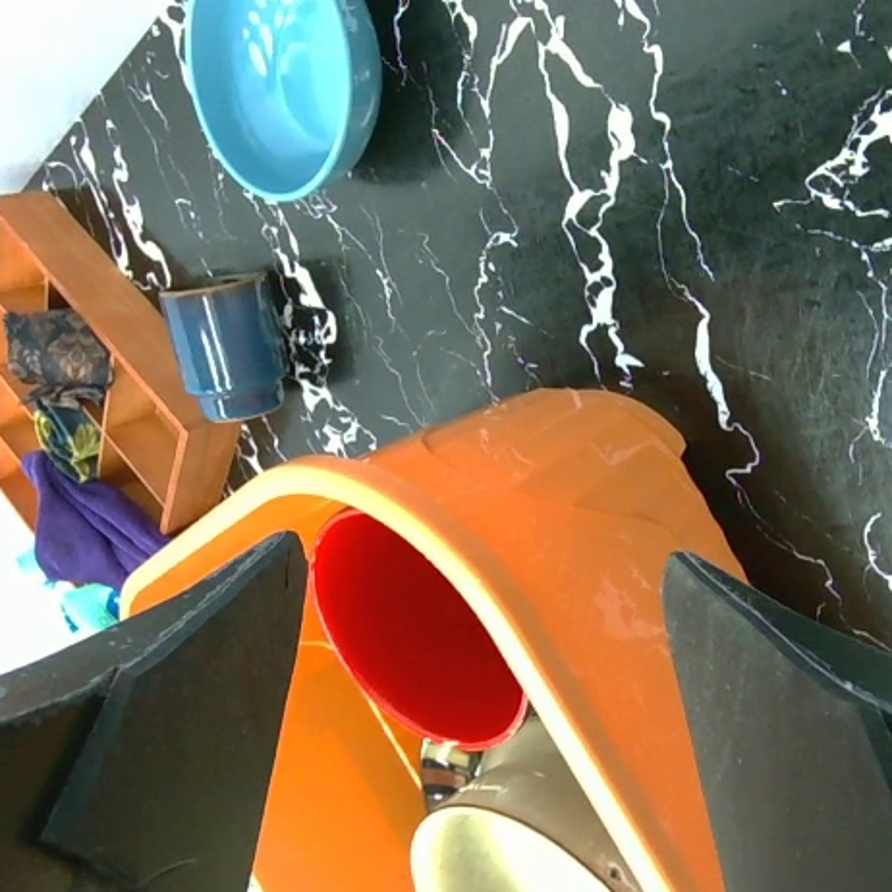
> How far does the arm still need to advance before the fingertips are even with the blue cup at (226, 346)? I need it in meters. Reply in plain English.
It's 0.254 meters.
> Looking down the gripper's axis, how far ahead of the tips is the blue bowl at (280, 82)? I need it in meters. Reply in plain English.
0.321 meters forward.
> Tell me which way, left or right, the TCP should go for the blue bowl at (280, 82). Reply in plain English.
Left!
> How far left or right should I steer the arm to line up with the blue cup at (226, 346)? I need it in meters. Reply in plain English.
I'd say 0.146 meters to the left.
